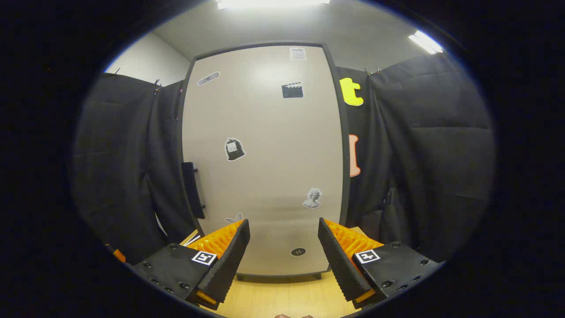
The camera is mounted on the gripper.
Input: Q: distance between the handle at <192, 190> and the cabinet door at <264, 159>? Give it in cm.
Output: 17.7 centimetres
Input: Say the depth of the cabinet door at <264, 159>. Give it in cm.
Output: 28.0 centimetres
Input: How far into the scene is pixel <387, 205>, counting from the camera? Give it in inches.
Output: 24.2 inches
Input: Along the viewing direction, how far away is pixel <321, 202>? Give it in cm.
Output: 29.1 centimetres
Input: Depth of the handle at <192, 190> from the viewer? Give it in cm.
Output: 25.3 centimetres
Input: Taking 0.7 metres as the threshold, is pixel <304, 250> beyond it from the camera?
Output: no
